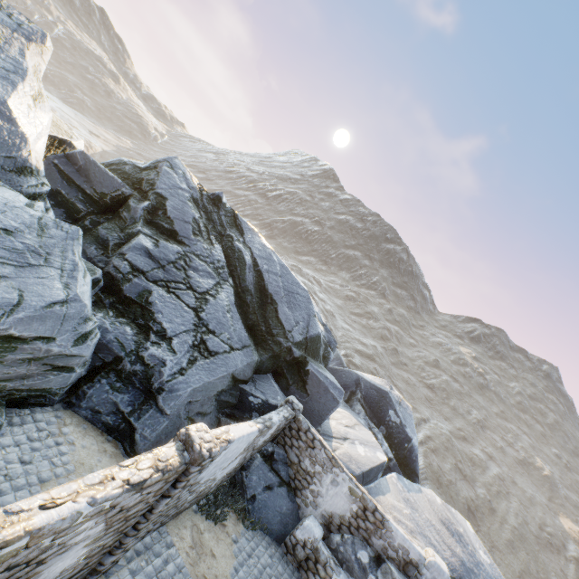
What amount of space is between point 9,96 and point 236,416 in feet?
40.8

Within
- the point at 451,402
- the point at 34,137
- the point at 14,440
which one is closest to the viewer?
the point at 14,440

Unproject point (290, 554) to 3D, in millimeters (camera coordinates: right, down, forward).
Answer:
(43, 8405, 9195)

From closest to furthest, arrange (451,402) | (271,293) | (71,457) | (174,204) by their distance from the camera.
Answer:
1. (71,457)
2. (174,204)
3. (271,293)
4. (451,402)

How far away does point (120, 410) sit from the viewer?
8.12 m

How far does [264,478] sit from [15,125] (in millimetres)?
13284

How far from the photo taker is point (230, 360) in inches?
397

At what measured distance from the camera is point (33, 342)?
235 inches

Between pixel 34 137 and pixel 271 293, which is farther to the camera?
pixel 271 293

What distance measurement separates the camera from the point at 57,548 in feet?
11.9

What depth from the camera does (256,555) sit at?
8414mm

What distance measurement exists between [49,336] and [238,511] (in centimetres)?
756

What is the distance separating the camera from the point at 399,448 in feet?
57.7

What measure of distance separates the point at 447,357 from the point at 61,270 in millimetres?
78350

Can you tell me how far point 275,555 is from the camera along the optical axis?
352 inches

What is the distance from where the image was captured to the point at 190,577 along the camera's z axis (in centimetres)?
666

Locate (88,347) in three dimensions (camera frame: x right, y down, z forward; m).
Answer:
(-4.91, 1.42, 7.05)

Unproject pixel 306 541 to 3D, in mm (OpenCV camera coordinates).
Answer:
(528, 7955, 9141)

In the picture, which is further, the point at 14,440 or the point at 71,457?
the point at 71,457

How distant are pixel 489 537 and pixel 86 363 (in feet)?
133

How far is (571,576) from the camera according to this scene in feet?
107

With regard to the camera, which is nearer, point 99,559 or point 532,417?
point 99,559

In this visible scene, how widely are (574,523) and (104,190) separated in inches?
2810
